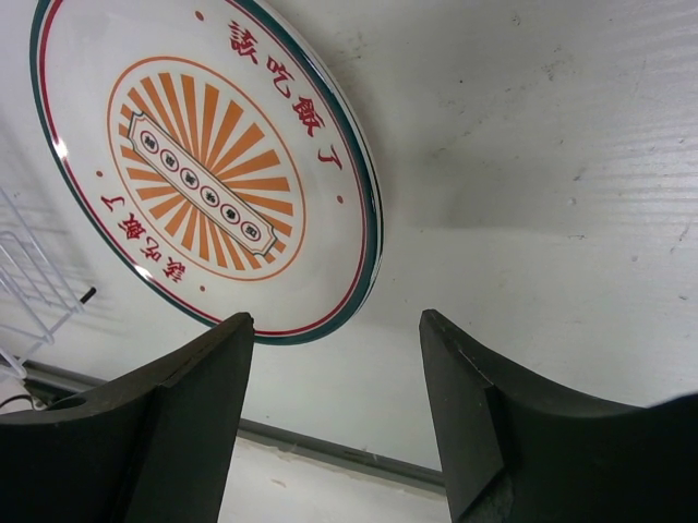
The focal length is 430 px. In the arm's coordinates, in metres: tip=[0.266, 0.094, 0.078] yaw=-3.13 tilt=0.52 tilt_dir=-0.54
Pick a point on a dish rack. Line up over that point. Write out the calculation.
Dish rack: pixel (41, 302)
Where the gripper would land: (375, 267)
Gap right in the image ~ -0.346 m
Gap up in the image ~ -0.155 m
Image right, in the arm's axes = (cos(yaw), sin(yaw)) = (cos(-3.13), sin(-3.13)) = (-1.000, -0.012)
Image up, in the arm's axes = (-sin(yaw), cos(yaw)) = (0.012, -1.000)
Move = gap right * image right + gap up * image up = -0.346 * (-1.000, -0.012) + (-0.155) * (0.012, -1.000) = (0.344, 0.159) m
Goal = tip + move = (0.266, 0.094) + (0.344, 0.159) = (0.610, 0.253) m
Length of the move = sqrt(0.344**2 + 0.159**2) = 0.379 m
Lined up to begin with (within 0.02 m)? 0.379 >= 0.02, so no
